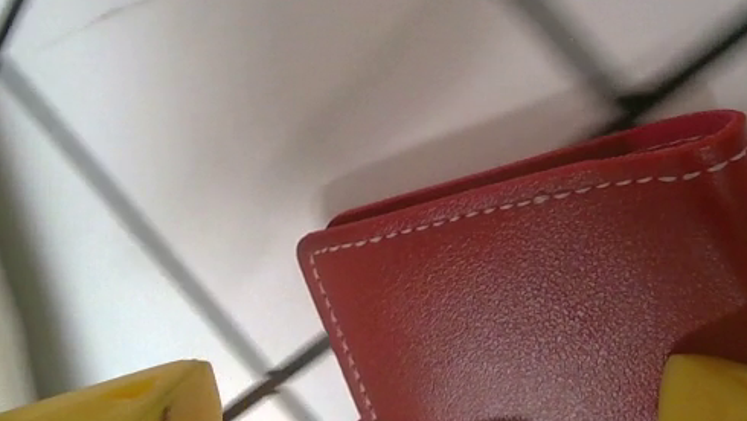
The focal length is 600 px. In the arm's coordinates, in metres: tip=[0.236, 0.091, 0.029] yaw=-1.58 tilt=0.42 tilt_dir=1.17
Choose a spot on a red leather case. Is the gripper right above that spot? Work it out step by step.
Red leather case: at (506, 308)
Where the gripper would land: (456, 361)
Error right in the picture ≈ 0.008 m
Error up in the picture ≈ 0.011 m
Picture right, in the arm's axes = (cos(yaw), sin(yaw)) = (cos(-1.58), sin(-1.58)) = (-0.009, -1.000)
Picture up, in the arm's axes = (-sin(yaw), cos(yaw)) = (1.000, -0.009)
Move = error right · picture right + error up · picture up = 0.008 · (-0.009, -1.000) + 0.011 · (1.000, -0.009) = (0.011, -0.008) m
Goal = tip + move = (0.236, 0.091) + (0.011, -0.008) = (0.247, 0.083) m
Distance to move = √(0.011² + (-0.008)²) = 0.014 m
Lined up (within 0.02 m)? 0.014 < 0.02, so yes
